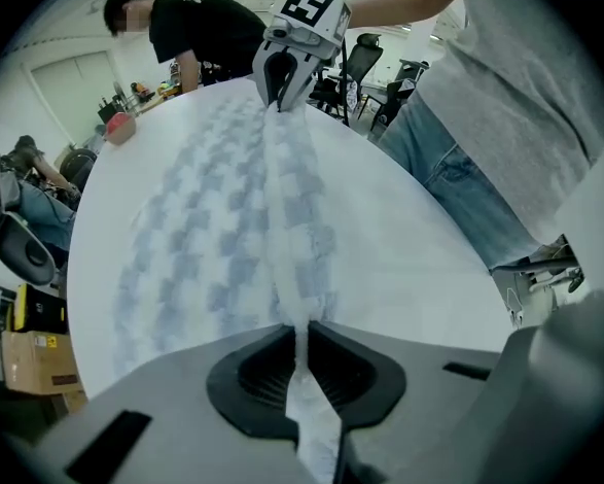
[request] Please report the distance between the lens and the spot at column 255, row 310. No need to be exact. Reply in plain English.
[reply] The spot at column 255, row 310 lies at roughly 116 mm from the camera.
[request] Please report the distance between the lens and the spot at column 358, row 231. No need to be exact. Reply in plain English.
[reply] The spot at column 358, row 231 lies at roughly 161 mm from the camera.
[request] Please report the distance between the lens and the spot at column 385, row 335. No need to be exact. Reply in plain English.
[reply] The spot at column 385, row 335 lies at roughly 116 mm from the camera.
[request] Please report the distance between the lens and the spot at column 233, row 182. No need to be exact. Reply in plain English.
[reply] The spot at column 233, row 182 lies at roughly 154 mm from the camera.
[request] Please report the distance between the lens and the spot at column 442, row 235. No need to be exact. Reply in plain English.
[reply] The spot at column 442, row 235 lies at roughly 174 mm from the camera.
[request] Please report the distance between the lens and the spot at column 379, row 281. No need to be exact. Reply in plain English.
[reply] The spot at column 379, row 281 lies at roughly 139 mm from the camera.
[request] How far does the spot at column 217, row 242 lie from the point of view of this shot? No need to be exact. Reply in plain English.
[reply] The camera's distance to the spot at column 217, row 242 comes out to 131 mm.
